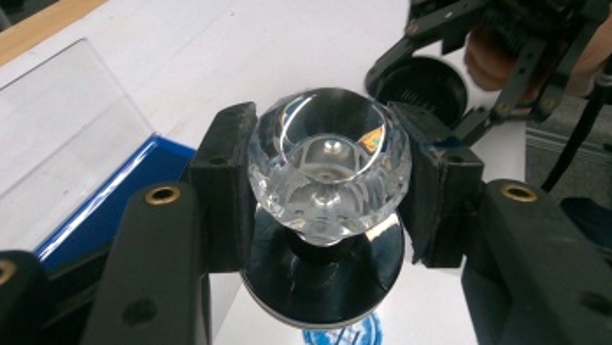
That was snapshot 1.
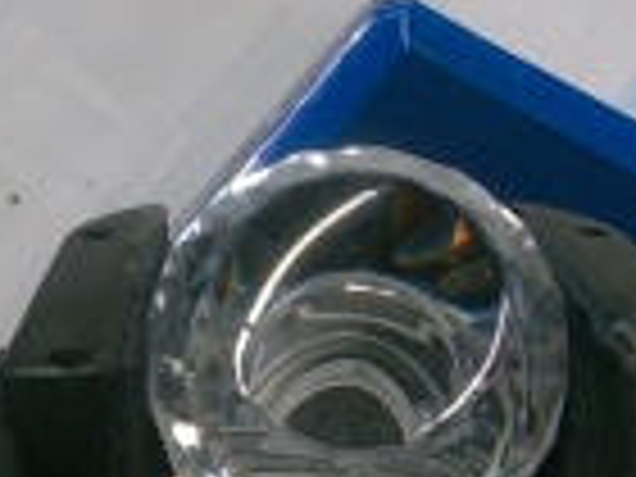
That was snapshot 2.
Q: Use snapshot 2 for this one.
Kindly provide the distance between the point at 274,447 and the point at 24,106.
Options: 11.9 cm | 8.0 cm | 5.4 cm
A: 11.9 cm
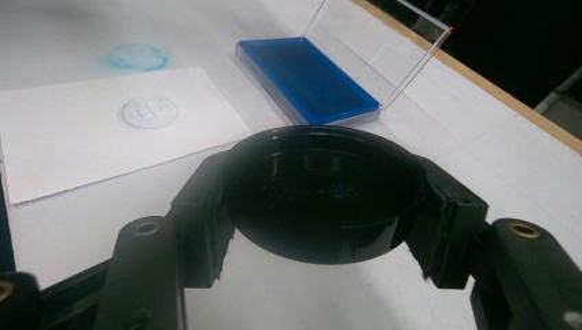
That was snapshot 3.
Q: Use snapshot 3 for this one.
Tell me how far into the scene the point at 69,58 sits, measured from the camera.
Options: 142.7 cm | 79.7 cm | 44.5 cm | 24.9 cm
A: 24.9 cm
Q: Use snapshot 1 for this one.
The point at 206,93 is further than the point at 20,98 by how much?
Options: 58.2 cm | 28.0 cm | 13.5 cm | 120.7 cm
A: 13.5 cm
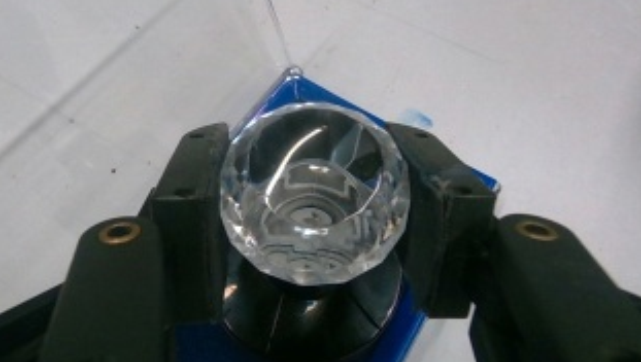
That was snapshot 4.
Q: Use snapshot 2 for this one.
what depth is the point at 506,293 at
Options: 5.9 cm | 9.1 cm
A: 9.1 cm
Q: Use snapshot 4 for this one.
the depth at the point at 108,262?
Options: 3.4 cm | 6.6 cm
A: 6.6 cm
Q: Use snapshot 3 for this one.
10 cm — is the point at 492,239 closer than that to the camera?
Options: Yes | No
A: Yes
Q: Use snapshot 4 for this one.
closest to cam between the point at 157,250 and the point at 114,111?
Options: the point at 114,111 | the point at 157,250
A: the point at 157,250
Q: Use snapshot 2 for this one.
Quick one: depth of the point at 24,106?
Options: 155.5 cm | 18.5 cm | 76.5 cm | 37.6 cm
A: 18.5 cm
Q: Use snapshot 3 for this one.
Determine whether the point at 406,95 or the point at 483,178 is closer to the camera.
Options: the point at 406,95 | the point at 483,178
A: the point at 483,178
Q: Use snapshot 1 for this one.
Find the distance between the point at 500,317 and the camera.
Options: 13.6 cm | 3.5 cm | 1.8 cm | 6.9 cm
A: 6.9 cm
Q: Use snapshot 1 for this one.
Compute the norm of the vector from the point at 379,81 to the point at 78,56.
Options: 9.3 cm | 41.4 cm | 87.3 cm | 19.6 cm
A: 19.6 cm
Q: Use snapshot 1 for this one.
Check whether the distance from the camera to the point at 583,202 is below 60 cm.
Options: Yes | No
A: Yes
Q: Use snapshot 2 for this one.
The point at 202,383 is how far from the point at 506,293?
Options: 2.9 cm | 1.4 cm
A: 2.9 cm
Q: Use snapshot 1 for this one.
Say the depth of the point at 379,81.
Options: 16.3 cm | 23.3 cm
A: 23.3 cm
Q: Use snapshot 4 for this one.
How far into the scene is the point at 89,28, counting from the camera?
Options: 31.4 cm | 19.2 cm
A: 19.2 cm
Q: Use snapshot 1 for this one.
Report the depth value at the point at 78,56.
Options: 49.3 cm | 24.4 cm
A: 24.4 cm
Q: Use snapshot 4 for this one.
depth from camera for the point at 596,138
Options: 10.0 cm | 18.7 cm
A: 18.7 cm
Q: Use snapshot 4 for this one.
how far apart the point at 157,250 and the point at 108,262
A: 0.8 cm
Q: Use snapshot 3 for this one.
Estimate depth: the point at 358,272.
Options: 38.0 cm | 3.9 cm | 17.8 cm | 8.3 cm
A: 17.8 cm
